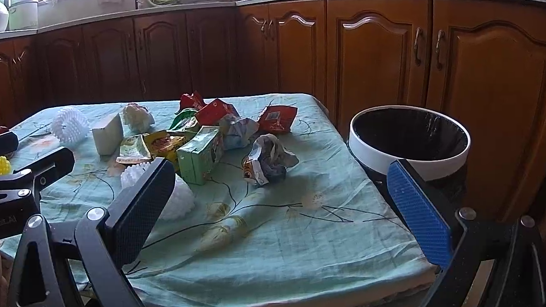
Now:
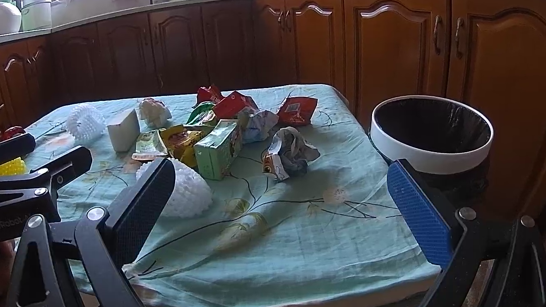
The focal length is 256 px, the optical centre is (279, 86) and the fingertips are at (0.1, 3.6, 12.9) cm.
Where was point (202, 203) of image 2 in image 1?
[185, 206]
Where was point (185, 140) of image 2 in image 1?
[168, 145]
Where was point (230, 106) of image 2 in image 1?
[212, 113]
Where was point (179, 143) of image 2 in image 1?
[162, 148]
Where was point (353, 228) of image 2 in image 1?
[331, 231]
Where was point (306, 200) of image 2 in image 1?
[285, 204]
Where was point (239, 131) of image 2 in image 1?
[220, 137]
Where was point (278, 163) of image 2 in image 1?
[258, 169]
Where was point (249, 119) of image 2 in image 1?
[230, 126]
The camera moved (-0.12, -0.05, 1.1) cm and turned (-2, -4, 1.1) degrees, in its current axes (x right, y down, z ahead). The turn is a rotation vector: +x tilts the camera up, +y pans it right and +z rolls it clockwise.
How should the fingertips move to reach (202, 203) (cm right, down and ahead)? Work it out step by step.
Same point in image 1: (185, 206)
Lens distortion: too large to triangulate
Depth: about 22.3 cm
Right of the camera: about -7.5 cm
Down from the camera: about 11.5 cm
Offset = (right, down, depth) - fingertips = (-7.5, 11.5, 22.3) - (0.1, 3.6, 12.9) = (-7.6, 7.9, 9.4) cm
Between the fingers? no
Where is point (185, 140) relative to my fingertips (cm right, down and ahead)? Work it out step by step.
Same point in image 1: (168, 145)
Lens distortion: too large to triangulate
Depth: about 30.5 cm
Right of the camera: about -12.0 cm
Down from the camera: about 6.9 cm
Offset = (right, down, depth) - fingertips = (-12.0, 6.9, 30.5) - (0.1, 3.6, 12.9) = (-12.1, 3.3, 17.6) cm
Between the fingers? no
